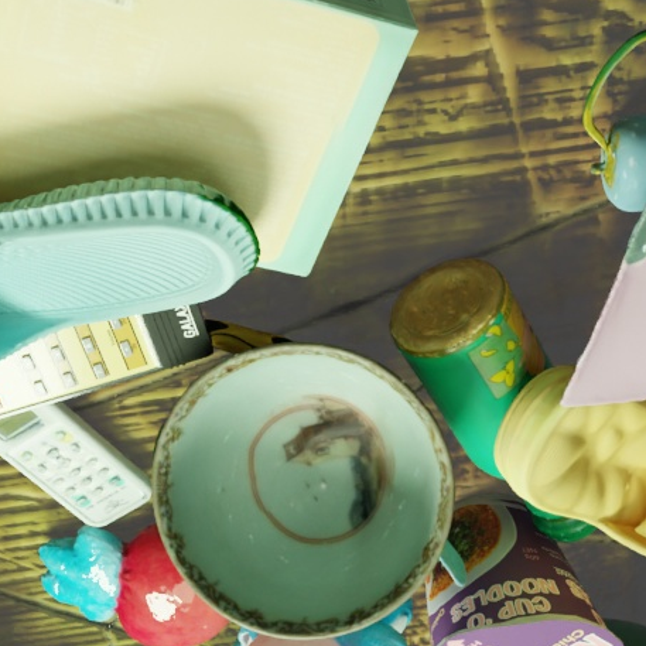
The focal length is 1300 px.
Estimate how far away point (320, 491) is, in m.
0.668
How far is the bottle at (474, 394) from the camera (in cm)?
75.3
